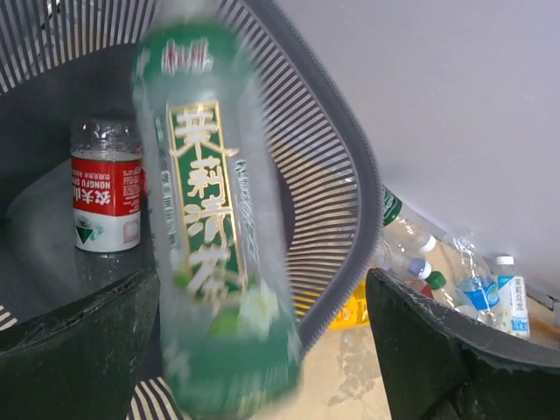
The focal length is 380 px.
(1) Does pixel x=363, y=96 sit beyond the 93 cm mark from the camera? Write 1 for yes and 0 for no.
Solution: 0
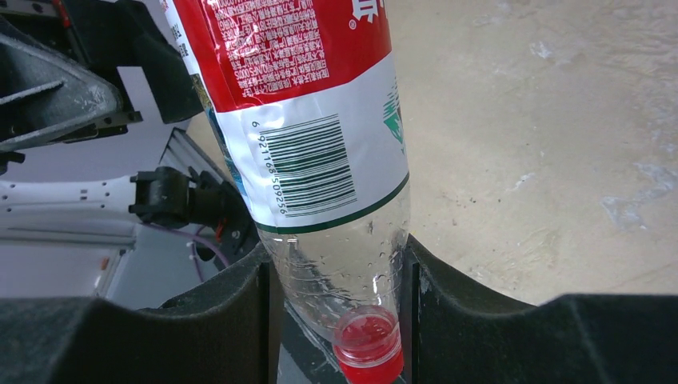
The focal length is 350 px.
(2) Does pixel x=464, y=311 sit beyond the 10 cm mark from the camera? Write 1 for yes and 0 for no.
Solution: 0
